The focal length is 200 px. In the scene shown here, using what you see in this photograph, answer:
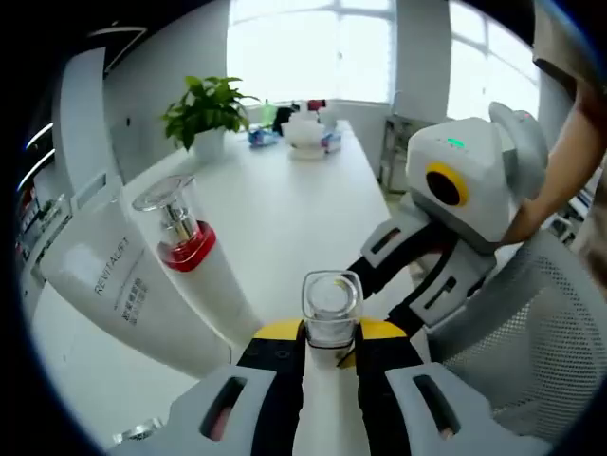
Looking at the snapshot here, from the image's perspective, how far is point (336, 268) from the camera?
26.2cm

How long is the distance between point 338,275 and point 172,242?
101 millimetres

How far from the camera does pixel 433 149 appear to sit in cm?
8.4

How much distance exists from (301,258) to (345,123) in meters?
1.31

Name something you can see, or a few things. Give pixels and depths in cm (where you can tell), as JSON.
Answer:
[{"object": "larger white tube", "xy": [109, 285]}, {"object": "small pump bottle", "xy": [332, 309], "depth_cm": 9.7}, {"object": "potted plant", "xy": [204, 114], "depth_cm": 50.2}, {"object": "white desk", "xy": [285, 204], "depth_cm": 38.9}, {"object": "red collar", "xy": [190, 250], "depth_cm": 10.2}]

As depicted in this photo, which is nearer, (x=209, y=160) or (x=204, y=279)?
(x=204, y=279)

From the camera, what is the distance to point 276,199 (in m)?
0.41

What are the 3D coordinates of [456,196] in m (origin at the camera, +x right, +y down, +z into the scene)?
(0.069, -0.019, 0.087)

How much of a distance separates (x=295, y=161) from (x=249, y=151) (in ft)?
0.92

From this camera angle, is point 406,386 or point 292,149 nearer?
point 406,386

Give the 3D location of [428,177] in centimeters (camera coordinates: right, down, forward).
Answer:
(5.9, -3.1, 9.8)

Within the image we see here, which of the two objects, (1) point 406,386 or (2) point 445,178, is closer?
(1) point 406,386

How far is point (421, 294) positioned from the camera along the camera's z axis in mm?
116

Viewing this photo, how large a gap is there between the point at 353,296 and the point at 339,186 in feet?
1.22

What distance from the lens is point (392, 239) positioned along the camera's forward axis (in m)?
0.14

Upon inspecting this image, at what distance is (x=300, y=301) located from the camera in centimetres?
22.3

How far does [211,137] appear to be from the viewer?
0.60 metres

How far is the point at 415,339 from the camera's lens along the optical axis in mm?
176
